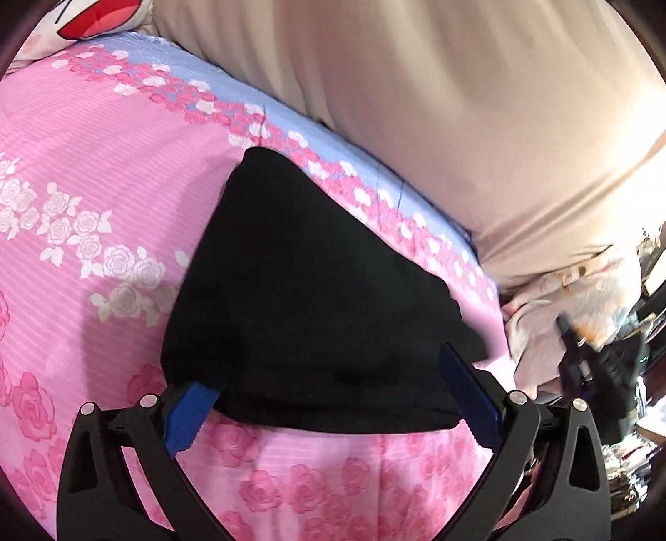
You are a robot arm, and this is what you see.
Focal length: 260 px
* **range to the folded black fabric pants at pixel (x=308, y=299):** 20.9 centimeters
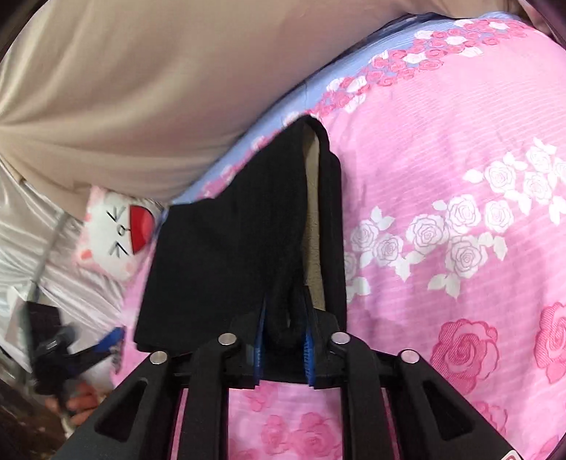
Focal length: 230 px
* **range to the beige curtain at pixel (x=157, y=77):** 30.1 centimeters
